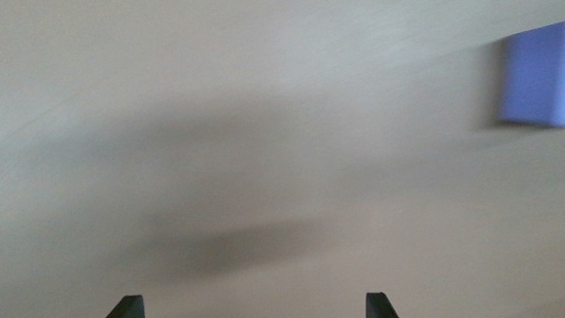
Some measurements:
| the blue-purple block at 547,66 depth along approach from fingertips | 7.9 cm |
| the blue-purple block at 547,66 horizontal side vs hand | right |
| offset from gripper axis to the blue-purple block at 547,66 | 17.7 cm right, 11.1 cm up |
